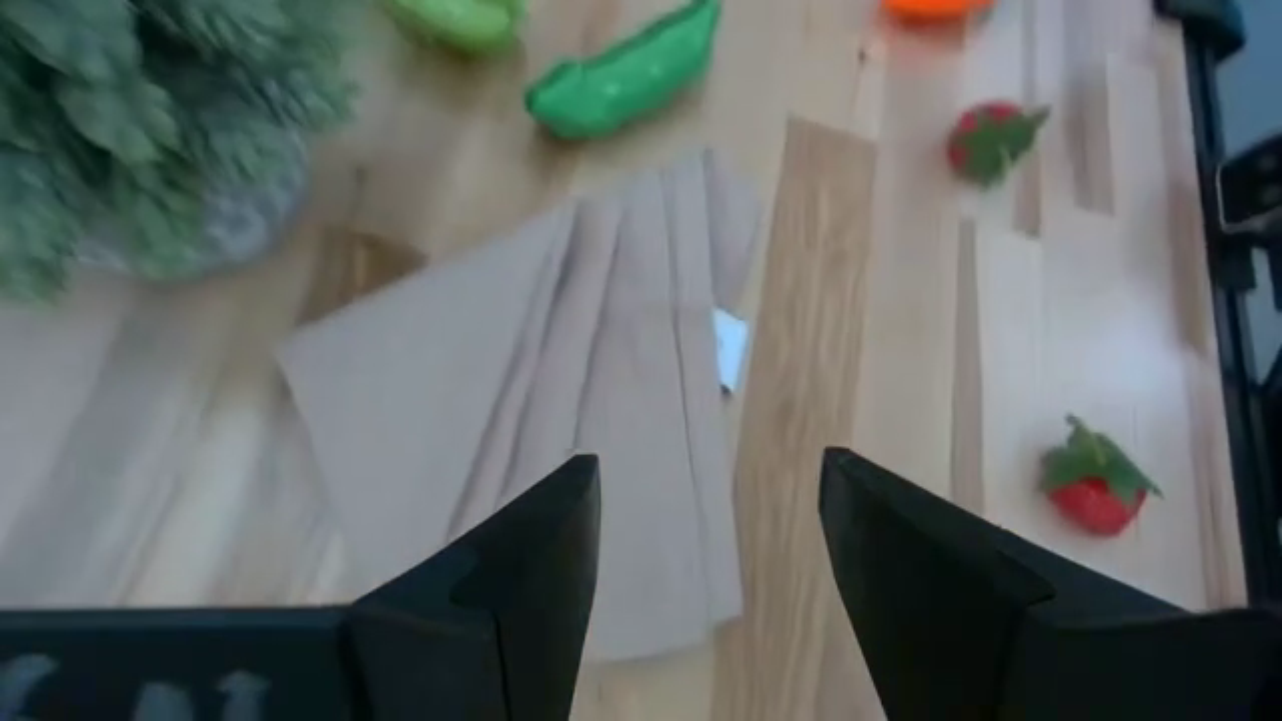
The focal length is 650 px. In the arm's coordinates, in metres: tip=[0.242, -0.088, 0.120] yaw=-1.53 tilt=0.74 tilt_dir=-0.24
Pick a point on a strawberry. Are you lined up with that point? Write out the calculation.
Strawberry: at (1096, 487)
Where the gripper would land if lowered straight down: (587, 546)
Offset right in the image ≈ 0.190 m
Offset up in the image ≈ 0.022 m
Image right, in the arm's axes = (cos(yaw), sin(yaw)) = (cos(-1.53), sin(-1.53)) = (0.041, -0.999)
Image up, in the arm's axes = (-sin(yaw), cos(yaw)) = (0.999, 0.041)
Move = offset right * image right + offset up * image up = 0.190 * (0.041, -0.999) + 0.022 * (0.999, 0.041) = (0.030, -0.189) m
Goal = tip + move = (0.242, -0.088) + (0.030, -0.189) = (0.272, -0.277) m
Length of the move = sqrt(0.030^2 + (-0.189)^2) = 0.191 m
Lined up (within 0.02 m)? 0.191 >= 0.02, so no
